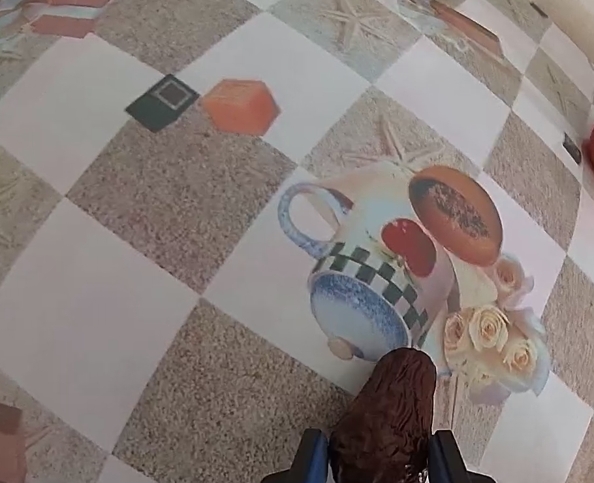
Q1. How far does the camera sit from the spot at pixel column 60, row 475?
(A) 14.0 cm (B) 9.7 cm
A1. B

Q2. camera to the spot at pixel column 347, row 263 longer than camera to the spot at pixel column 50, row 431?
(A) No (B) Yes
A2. B

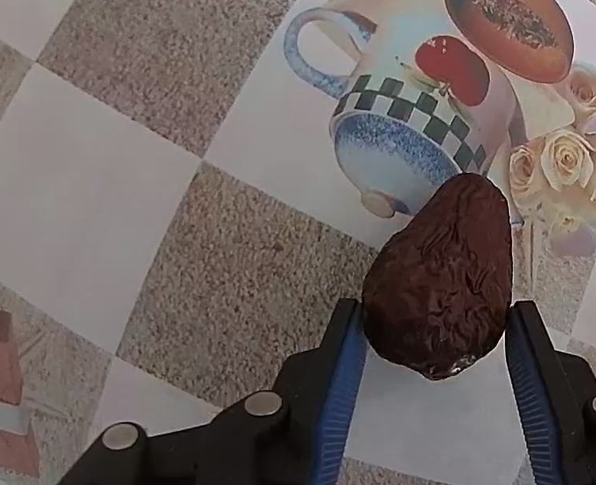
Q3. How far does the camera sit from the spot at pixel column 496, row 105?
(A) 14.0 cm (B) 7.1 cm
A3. A

